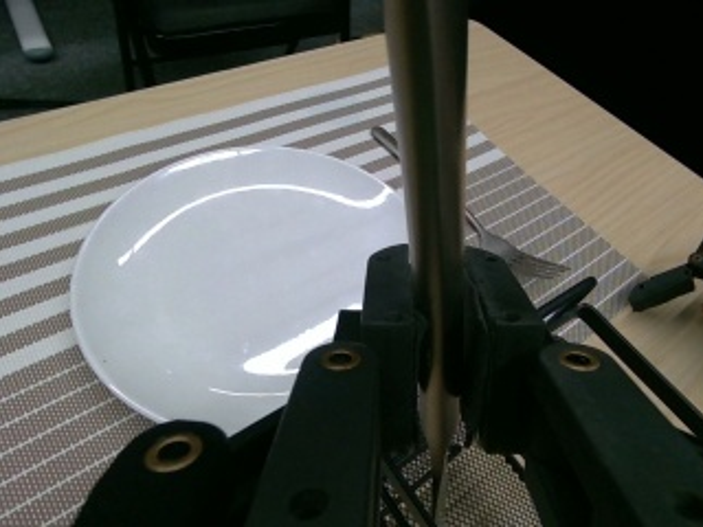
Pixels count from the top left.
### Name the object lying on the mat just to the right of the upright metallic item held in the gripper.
A metal fork

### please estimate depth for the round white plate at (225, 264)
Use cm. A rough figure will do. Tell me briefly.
The camera is separated from the round white plate at (225, 264) by 29 centimeters.

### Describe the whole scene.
A round white plate and a fork sit on a striped placemat on a light wooden table. In the foreground, a black gripper holds an upright, shiny metallic object. The background is dark, with part of a chair visible beyond the table.

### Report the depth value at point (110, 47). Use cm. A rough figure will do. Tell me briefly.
Looking through the camera, point (110, 47) is about 151 centimeters away.

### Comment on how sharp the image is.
The image is somewhat soft and grainy, but the main objects are still easy to make out.

